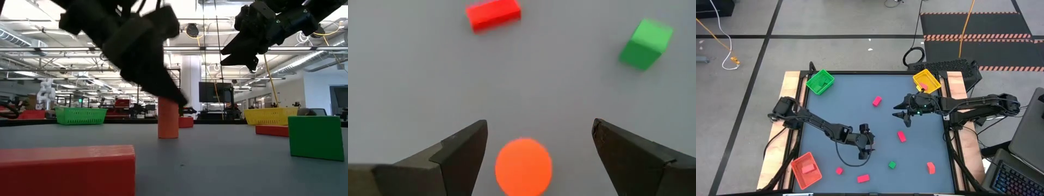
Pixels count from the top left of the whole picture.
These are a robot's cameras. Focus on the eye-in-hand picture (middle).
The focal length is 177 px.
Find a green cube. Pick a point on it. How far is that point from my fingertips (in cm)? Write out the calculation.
Where the fingertips would meet: pixel (539, 130), depth ≈ 11.0 cm
Green cube: pixel (645, 44), depth ≈ 15.6 cm
Forward = object depth - fingertip depth = 15.6 - 11.0 = 4.6 cm
Right of the fingertips ≈ 9.9 cm
Down from the fingertips ≈ -6.9 cm
Total distance = sqrt(forward^2 + right^2 + down^2) = sqrt(4.6^2 + 9.9^2 + (-6.9)^2) = 12.9 cm
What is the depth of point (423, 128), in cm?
15.8
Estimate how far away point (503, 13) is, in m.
0.198
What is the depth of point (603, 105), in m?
0.162
